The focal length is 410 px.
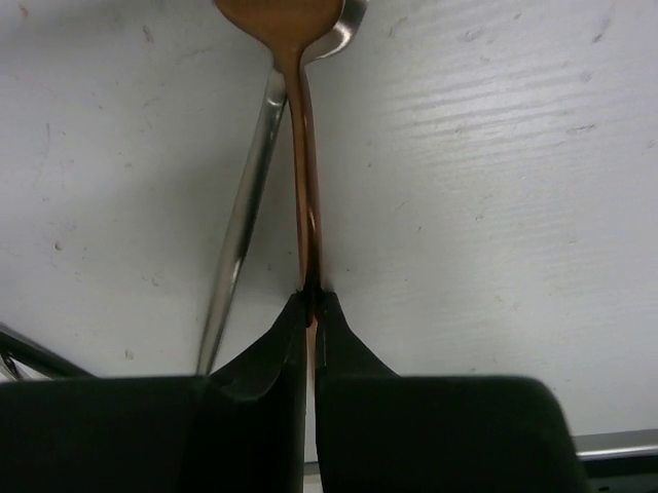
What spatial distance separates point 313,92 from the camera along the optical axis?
0.334 ft

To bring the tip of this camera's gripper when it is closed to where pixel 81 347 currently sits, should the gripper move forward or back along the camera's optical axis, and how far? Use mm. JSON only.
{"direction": "forward", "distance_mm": 20}

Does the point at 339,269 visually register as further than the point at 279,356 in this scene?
Yes

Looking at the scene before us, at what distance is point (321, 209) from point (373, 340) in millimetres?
67

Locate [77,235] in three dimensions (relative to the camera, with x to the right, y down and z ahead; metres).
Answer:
(-0.083, -0.004, 0.131)

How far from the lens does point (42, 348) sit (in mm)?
169

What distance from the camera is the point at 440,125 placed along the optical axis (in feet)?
0.35

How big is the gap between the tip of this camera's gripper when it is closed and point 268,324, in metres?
0.02

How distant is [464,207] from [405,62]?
48 millimetres

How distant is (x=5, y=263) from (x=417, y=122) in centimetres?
14.4

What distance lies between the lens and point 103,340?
16.6 cm

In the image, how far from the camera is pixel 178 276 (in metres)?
0.14

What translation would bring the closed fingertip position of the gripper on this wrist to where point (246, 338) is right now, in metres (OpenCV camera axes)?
(-0.029, 0.017, 0.015)

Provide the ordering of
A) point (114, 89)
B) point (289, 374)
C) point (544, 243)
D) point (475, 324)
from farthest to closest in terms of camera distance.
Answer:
point (475, 324) → point (544, 243) → point (114, 89) → point (289, 374)

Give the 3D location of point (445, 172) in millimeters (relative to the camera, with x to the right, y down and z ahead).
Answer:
(33, -22, 116)

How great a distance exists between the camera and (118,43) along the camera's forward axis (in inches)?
3.71

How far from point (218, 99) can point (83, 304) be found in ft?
0.33

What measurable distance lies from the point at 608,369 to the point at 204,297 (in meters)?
0.17

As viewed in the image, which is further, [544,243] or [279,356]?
[544,243]

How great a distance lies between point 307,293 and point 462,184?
0.06 meters

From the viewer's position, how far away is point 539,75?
0.324ft

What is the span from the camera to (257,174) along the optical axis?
0.12 m

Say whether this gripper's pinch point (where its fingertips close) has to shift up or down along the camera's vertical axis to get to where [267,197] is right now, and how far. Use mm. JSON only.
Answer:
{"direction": "up", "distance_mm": 35}

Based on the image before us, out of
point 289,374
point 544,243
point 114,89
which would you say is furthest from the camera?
point 544,243

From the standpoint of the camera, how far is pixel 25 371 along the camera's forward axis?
0.18 metres

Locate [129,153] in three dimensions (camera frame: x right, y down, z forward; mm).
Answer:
(-56, -27, 113)
